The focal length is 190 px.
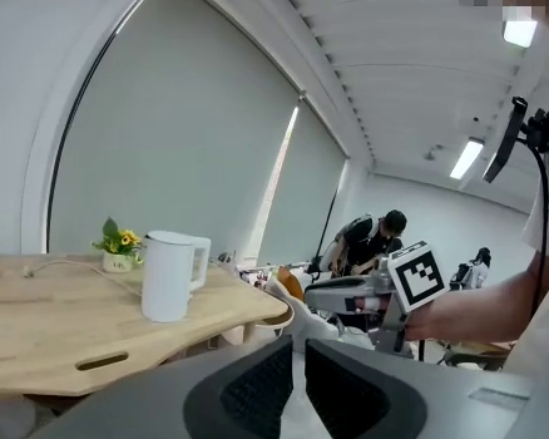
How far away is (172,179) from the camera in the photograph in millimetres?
1276

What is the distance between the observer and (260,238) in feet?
6.834

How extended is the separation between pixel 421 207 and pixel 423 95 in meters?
2.321

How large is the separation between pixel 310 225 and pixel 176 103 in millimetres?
2288

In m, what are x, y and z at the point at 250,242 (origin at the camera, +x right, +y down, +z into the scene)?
(-0.266, 0.247, 2.033)

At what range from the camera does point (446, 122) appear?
1.696 meters

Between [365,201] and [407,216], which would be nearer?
[407,216]

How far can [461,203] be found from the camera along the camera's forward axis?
2.656 metres

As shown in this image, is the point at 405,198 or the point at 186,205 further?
the point at 405,198

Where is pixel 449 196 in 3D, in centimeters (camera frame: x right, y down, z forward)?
(336.3, -57.2, 282.7)

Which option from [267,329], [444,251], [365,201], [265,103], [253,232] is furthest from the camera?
[365,201]

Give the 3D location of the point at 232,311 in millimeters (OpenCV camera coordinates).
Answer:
(-157, 327, 628)

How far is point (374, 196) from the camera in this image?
3747 mm

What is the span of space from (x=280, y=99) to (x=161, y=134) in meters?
1.222

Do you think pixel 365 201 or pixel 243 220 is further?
pixel 365 201

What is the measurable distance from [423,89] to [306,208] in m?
2.045

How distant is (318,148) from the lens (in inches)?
100.32

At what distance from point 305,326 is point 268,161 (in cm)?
161.4

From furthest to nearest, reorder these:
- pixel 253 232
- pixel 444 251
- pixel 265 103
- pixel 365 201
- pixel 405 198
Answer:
pixel 365 201 → pixel 405 198 → pixel 444 251 → pixel 253 232 → pixel 265 103

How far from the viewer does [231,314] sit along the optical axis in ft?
1.989

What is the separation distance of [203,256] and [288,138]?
1.809 m

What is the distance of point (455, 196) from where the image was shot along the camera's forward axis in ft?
9.020

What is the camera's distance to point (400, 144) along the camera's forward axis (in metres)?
2.712
